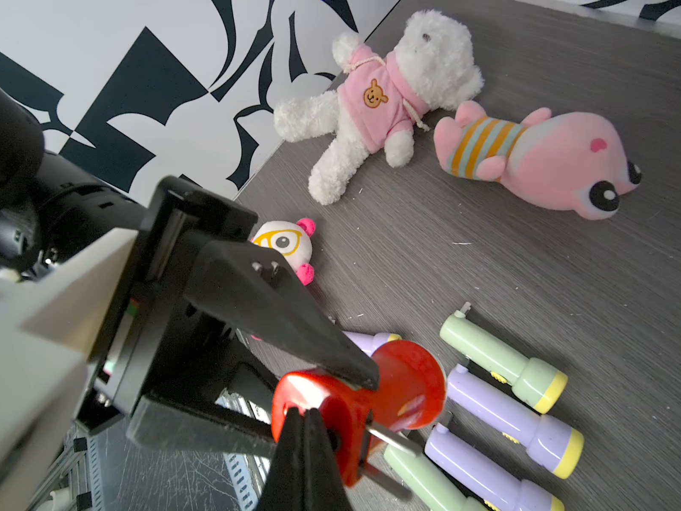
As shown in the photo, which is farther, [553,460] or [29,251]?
[553,460]

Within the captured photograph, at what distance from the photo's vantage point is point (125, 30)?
42.2 centimetres

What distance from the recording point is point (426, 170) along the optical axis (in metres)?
0.476

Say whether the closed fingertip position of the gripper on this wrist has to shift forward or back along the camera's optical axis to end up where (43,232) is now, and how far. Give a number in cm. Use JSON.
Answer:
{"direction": "forward", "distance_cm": 1.7}

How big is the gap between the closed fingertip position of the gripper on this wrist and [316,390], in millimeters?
10

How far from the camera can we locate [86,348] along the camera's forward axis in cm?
9.4

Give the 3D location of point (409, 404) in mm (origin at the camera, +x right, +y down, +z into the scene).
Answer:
(29, 61, 128)

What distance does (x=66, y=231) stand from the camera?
11.3 cm

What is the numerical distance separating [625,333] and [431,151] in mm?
314

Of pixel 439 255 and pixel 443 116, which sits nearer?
pixel 439 255

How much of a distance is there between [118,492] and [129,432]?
0.701 metres

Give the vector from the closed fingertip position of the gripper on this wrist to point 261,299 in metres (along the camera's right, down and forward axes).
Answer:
(-0.018, -0.037, 0.003)

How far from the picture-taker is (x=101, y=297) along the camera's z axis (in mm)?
90

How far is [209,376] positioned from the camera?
0.129m

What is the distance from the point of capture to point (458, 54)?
425 mm

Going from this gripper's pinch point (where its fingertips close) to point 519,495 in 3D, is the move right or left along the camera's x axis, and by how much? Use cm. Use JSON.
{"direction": "right", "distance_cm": 18.3}

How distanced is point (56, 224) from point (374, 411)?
0.153 metres

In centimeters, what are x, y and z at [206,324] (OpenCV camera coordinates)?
(-6.2, 3.0, 12.6)

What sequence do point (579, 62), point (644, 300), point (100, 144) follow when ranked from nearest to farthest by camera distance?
point (644, 300), point (579, 62), point (100, 144)

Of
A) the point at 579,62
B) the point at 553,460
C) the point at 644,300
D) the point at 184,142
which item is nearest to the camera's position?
the point at 553,460

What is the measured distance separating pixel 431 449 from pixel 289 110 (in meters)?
0.483

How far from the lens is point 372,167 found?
0.520m

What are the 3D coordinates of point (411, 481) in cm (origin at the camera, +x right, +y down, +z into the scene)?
(8.0, 24.2, 33.7)

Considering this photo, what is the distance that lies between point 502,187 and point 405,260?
16.0 cm

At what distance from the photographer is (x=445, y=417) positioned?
362mm

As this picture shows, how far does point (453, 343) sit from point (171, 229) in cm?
35.3
